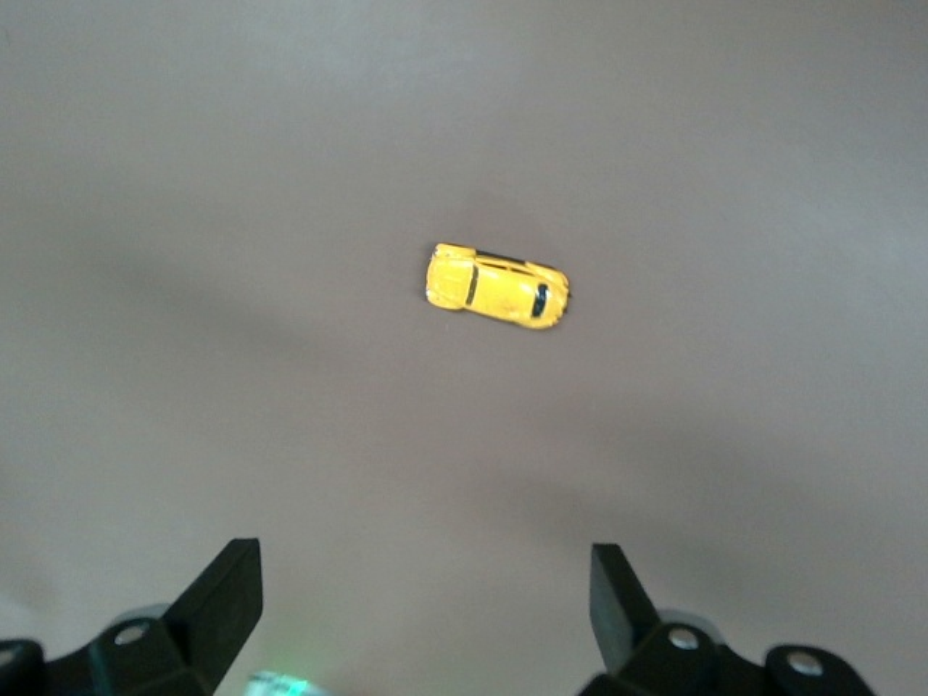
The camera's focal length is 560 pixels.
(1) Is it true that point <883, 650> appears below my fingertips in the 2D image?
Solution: Yes.
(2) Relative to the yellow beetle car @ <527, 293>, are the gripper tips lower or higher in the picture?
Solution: The gripper tips are lower in the picture.
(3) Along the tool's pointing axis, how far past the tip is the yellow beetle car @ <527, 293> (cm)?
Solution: That'd be 24.6cm.
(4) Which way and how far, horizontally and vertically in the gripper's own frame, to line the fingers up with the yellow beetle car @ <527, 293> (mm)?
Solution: It's 55mm to the right and 72mm up.
